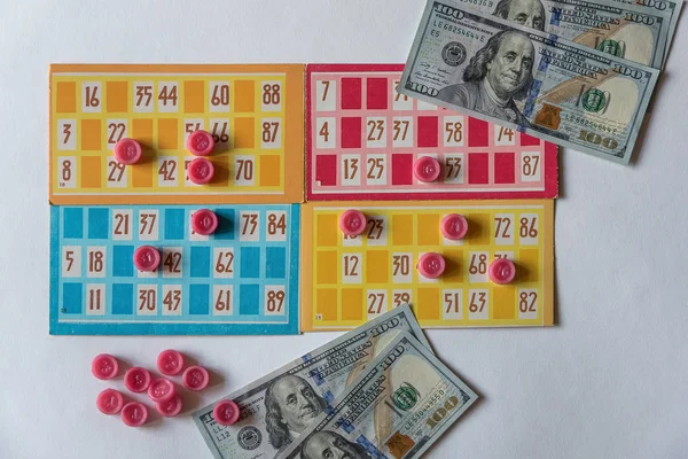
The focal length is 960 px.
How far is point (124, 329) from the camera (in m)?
0.61
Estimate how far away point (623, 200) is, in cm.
62.2
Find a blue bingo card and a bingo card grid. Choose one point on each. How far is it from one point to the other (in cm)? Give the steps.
Blue bingo card: at (184, 273), depth ≈ 61.5 cm
Bingo card grid: at (164, 132), depth ≈ 61.5 cm
Gap across the image ≈ 9.1 cm
Depth gap = 61.5 - 61.5 = 0.0 cm
Straight-line distance = sqrt(gap across the image^2 + depth gap^2) = sqrt(9.1^2 + 0.0^2) = 9.1 cm
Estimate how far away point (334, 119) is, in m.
0.61
